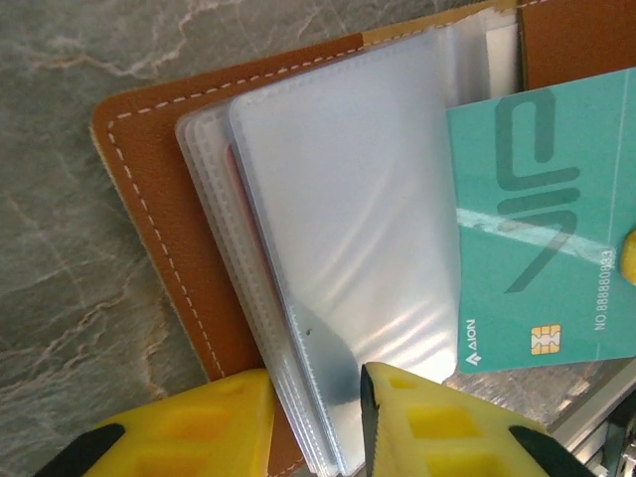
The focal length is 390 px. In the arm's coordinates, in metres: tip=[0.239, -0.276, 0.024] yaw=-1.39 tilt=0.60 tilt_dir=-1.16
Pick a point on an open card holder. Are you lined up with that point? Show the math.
Open card holder: at (149, 199)
Going straight down, the gripper lands at: (318, 384)
Error right in the picture ≈ -0.030 m
Error up in the picture ≈ 0.047 m
Picture right, in the arm's axes = (cos(yaw), sin(yaw)) = (cos(-1.39), sin(-1.39)) = (0.180, -0.984)
Picture up, in the arm's axes = (-sin(yaw), cos(yaw)) = (0.984, 0.180)
Move = error right × picture right + error up × picture up = -0.030 × (0.180, -0.984) + 0.047 × (0.984, 0.180) = (0.041, 0.038) m
Target = tip + move = (0.239, -0.276) + (0.041, 0.038) = (0.280, -0.238) m
Distance to move = √(0.041² + 0.038²) = 0.056 m
Lined up (within 0.02 m)? 0.056 ≥ 0.02, so no
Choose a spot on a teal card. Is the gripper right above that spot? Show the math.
Teal card: at (537, 229)
Going straight down, the gripper lands at: (318, 384)
Error right in the picture ≈ 0.060 m
Error up in the picture ≈ 0.031 m
Picture right, in the arm's axes = (cos(yaw), sin(yaw)) = (cos(-1.39), sin(-1.39)) = (0.180, -0.984)
Picture up, in the arm's axes = (-sin(yaw), cos(yaw)) = (0.984, 0.180)
Move = error right × picture right + error up × picture up = 0.060 × (0.180, -0.984) + 0.031 × (0.984, 0.180) = (0.041, -0.053) m
Target = tip + move = (0.239, -0.276) + (0.041, -0.053) = (0.280, -0.329) m
Distance to move = √(0.041² + (-0.053)²) = 0.067 m
Lined up (within 0.02 m)? 0.067 ≥ 0.02, so no
